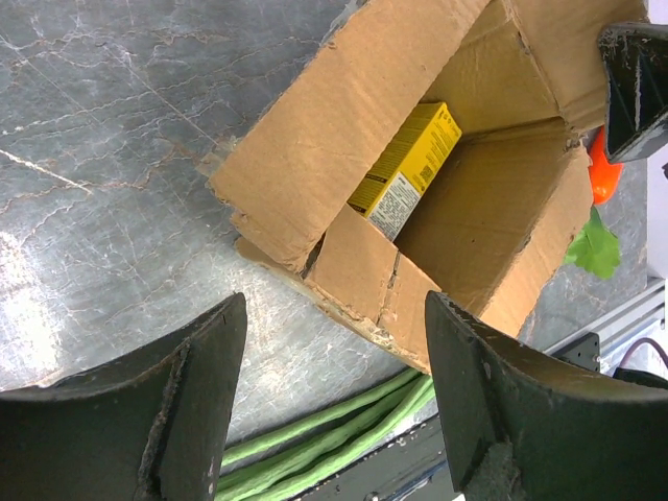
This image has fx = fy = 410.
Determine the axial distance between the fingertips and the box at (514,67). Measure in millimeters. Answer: 177 millimeters
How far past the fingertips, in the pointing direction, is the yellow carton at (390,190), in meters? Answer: 0.160 meters
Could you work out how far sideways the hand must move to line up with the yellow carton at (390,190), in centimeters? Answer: right 4.2 centimeters
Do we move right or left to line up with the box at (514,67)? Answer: right
